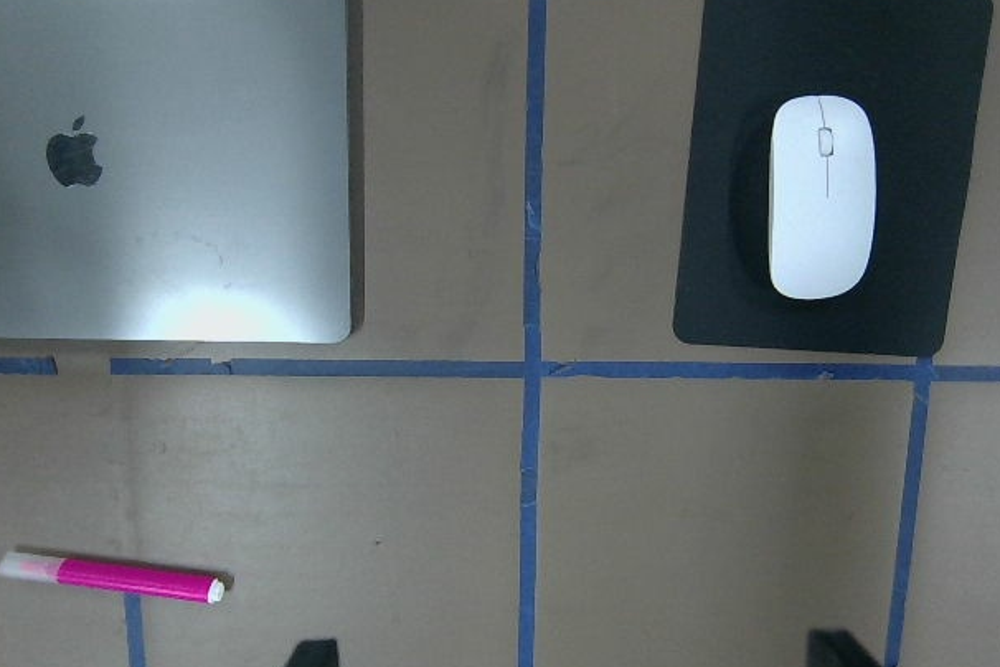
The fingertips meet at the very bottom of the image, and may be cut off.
left or right from the jaws to the magenta pen at 70,572 ... left
lateral gap from the fingertips to the white mouse at 822,152 (meters) ... 0.157 right
the white mouse at 822,152 depth (meters) ... 0.417
the magenta pen at 70,572 forward distance from tips along the tool axis (meters) ... 0.297
